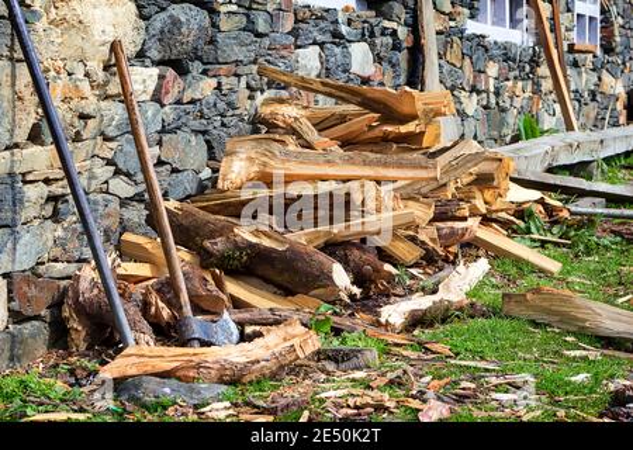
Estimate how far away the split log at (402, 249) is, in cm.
706.2
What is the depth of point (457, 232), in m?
7.60
